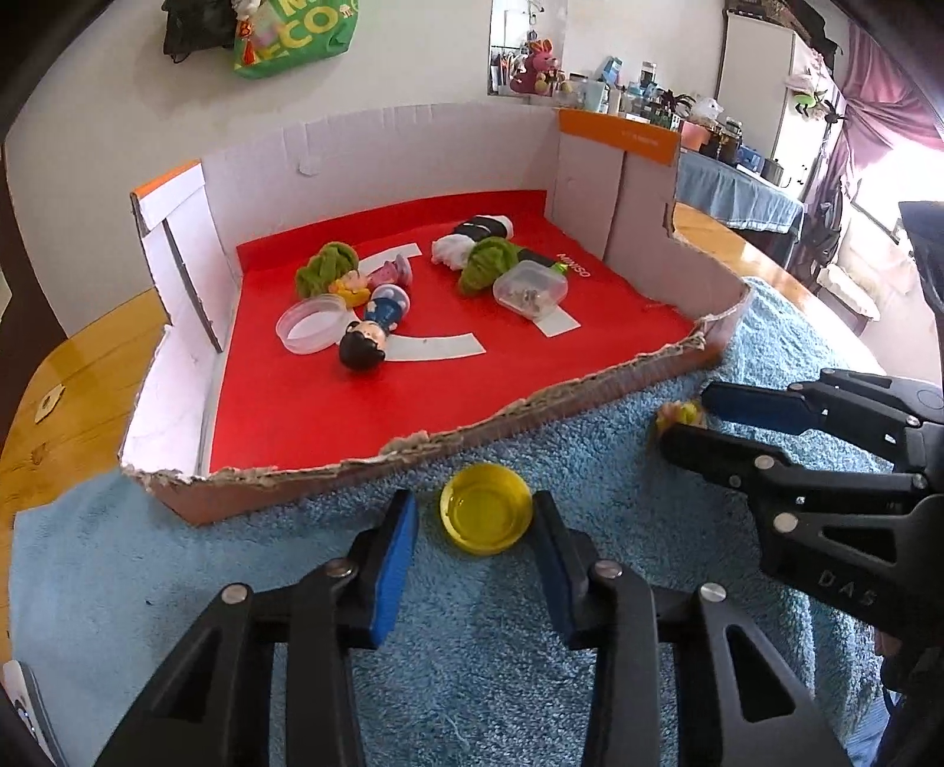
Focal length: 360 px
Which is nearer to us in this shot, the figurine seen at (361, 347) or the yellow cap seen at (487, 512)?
The yellow cap.
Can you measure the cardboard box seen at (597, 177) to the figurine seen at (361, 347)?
Approximately 20.8 centimeters.
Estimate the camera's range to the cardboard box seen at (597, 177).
Approximately 21.1 centimeters.
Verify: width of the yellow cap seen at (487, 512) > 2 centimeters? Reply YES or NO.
YES.
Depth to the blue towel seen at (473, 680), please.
Approximately 8.7 centimeters.
